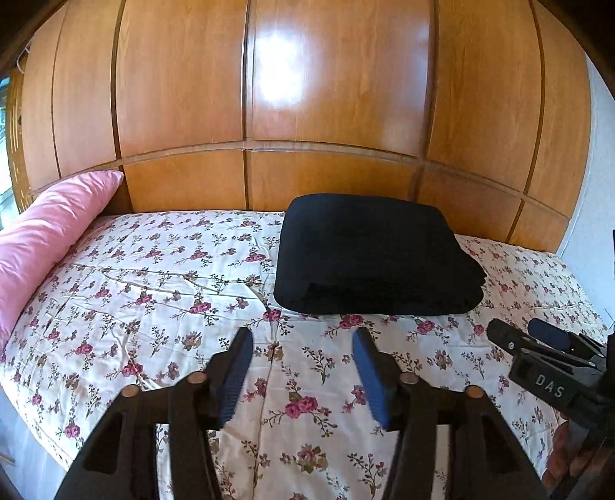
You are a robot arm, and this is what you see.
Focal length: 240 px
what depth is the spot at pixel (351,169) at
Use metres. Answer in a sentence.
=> Measured from the camera, the spot at pixel (351,169) is 0.471 meters away.
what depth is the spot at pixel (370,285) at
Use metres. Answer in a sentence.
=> Measured from the camera, the spot at pixel (370,285) is 0.258 meters away.
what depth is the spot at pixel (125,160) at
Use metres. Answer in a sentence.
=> Measured from the camera, the spot at pixel (125,160) is 0.459 meters away.
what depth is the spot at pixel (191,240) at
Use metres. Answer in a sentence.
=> Measured from the camera, the spot at pixel (191,240) is 0.400 meters away.
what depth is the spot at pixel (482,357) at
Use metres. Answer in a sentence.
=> Measured from the camera, the spot at pixel (482,357) is 0.222 meters away.
